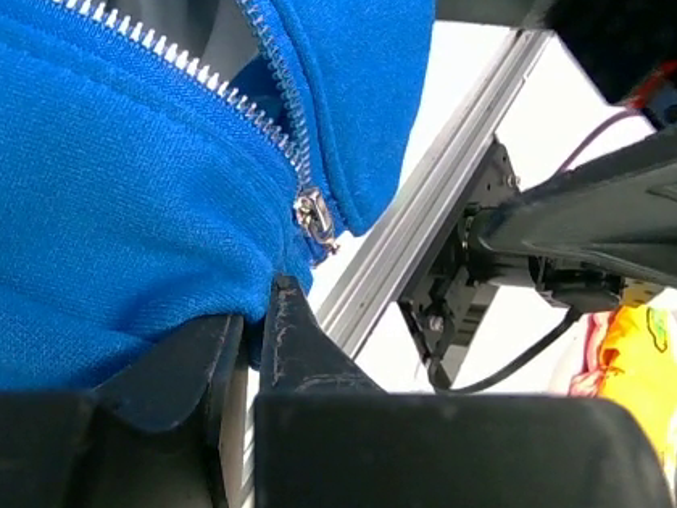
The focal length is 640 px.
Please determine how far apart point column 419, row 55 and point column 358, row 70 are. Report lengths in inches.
They're about 1 inch apart.
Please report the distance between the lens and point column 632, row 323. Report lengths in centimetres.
The depth is 80 centimetres.
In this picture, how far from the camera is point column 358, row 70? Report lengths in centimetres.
15 centimetres, roughly.
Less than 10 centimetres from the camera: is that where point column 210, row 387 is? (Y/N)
Y.
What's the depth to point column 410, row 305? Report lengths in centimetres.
46 centimetres, roughly.
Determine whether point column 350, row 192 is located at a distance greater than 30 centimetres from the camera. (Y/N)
N.
